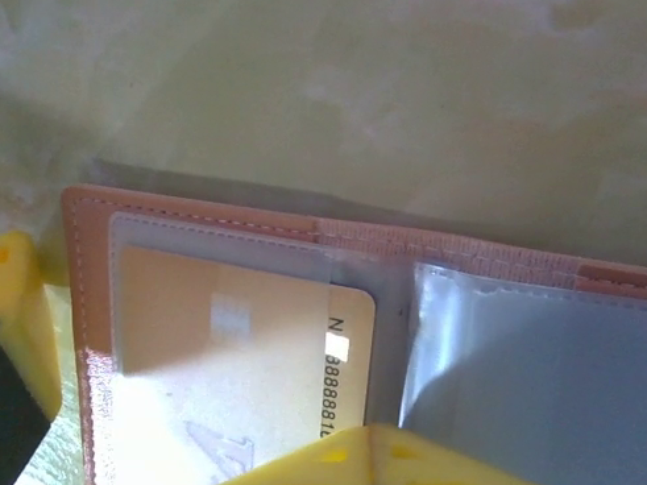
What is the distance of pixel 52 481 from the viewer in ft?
0.479

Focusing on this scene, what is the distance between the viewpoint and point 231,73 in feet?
0.322

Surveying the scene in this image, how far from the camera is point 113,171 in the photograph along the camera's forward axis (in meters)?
0.114

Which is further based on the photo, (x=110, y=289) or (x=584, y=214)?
(x=110, y=289)

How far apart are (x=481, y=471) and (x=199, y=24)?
9.1 centimetres

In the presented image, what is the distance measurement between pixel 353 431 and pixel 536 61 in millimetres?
67

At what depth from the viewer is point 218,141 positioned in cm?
10.2

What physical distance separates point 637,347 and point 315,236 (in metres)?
0.055

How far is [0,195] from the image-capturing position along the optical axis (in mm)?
130

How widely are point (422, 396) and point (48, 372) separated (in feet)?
0.255

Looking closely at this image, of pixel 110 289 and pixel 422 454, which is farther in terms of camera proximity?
pixel 110 289

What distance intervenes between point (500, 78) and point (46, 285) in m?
0.114

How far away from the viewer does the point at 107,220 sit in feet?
0.358

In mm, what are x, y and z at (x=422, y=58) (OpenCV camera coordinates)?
(16, -30, 84)

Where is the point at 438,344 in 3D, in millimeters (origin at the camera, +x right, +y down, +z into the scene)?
(20, 18, 87)

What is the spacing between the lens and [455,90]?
0.083 metres

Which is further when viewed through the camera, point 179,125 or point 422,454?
point 179,125

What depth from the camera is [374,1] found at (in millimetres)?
85

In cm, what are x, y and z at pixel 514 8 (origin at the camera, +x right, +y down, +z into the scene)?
(2.9, -3.6, 7.7)

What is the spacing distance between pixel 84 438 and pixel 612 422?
117 millimetres

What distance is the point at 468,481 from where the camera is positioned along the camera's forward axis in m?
0.069
